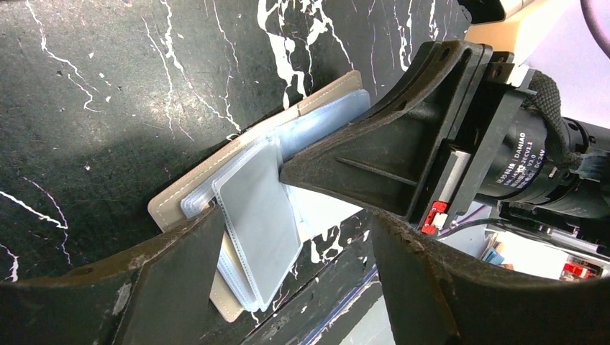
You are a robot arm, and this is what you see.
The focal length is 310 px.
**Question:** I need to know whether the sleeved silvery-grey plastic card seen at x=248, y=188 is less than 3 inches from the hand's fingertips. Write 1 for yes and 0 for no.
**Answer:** 1

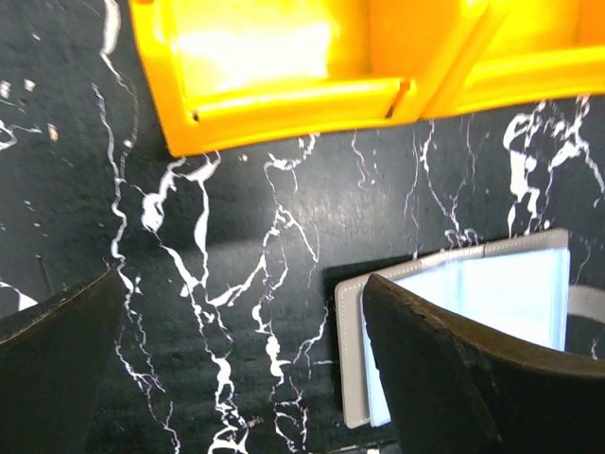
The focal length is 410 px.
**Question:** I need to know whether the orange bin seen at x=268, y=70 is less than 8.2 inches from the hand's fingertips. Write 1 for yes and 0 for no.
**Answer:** 1

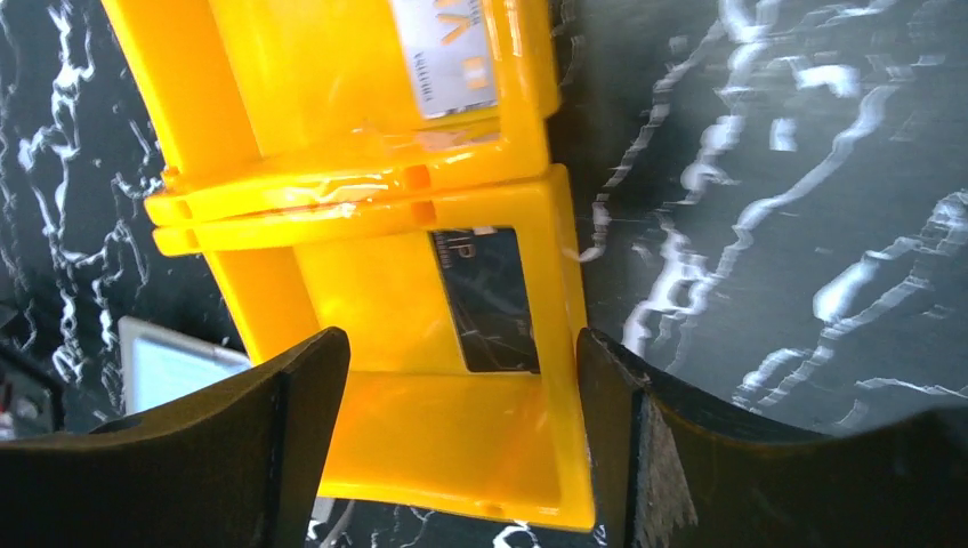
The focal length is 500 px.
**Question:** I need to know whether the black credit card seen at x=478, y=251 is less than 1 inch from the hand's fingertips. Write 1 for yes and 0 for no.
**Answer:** 0

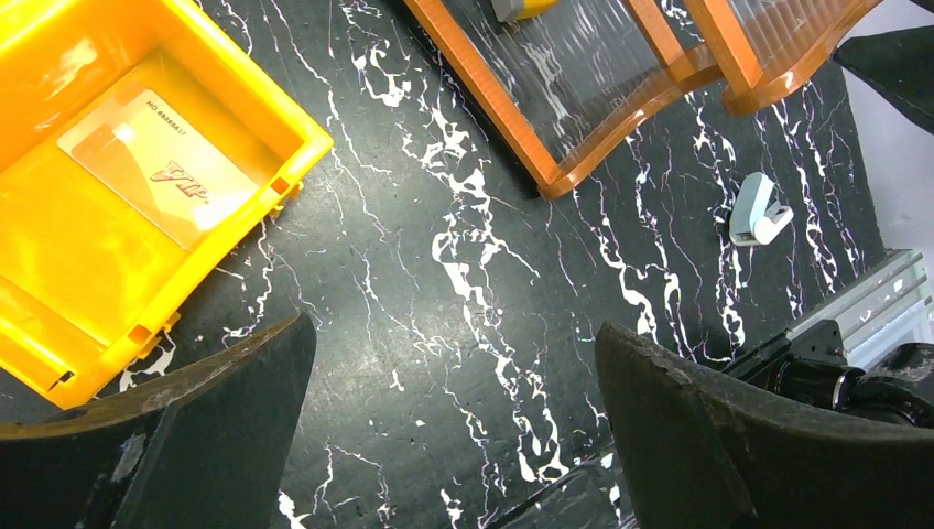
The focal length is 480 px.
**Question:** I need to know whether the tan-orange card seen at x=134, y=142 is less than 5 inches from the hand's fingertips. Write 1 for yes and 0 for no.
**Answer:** 0

